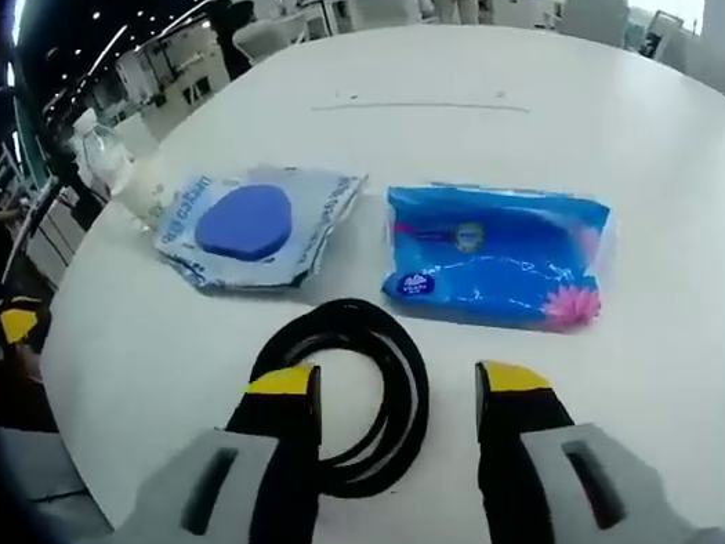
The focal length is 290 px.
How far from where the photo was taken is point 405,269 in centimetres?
16.3

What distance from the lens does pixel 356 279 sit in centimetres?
18.9

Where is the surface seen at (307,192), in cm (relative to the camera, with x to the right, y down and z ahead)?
(-4.6, -6.3, 22.8)

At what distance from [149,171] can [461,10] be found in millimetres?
2629

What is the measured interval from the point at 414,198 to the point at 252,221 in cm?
14.1

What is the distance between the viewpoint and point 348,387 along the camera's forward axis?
15.1 centimetres

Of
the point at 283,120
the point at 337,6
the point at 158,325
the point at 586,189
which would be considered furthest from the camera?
the point at 337,6

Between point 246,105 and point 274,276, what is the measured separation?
44.9 centimetres

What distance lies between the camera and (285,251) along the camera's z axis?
8.06 inches

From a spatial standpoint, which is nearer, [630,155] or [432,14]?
[630,155]

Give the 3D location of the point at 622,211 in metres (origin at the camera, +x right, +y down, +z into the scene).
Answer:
(0.204, -0.042, 0.159)

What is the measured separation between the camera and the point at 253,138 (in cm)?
35.4

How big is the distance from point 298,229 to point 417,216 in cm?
9.5

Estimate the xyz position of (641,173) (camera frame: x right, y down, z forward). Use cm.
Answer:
(26.6, -8.8, 17.1)

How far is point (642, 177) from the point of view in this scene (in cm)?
16.8

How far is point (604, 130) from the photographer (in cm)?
21.4

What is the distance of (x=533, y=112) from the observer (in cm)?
25.3

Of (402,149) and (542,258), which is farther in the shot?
(402,149)

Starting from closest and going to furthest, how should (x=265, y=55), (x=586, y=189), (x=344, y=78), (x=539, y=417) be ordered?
1. (x=539, y=417)
2. (x=586, y=189)
3. (x=344, y=78)
4. (x=265, y=55)

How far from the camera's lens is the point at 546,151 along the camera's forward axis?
0.703 feet

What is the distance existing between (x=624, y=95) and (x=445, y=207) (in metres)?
0.439

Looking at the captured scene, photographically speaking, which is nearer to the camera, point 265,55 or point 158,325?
point 158,325

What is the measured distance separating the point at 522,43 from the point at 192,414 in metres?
0.801
